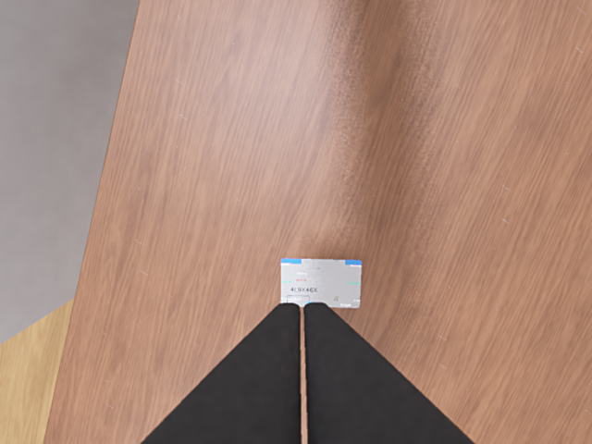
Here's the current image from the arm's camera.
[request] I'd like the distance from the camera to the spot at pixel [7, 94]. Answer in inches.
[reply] 22.8 inches
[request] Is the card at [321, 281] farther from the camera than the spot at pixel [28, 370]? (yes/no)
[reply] no
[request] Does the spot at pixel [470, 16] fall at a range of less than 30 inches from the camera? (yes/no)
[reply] yes
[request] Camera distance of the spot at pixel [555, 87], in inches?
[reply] 14.8 inches
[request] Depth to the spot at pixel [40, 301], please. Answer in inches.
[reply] 32.9 inches
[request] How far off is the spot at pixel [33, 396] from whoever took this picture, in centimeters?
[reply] 149.6 centimeters
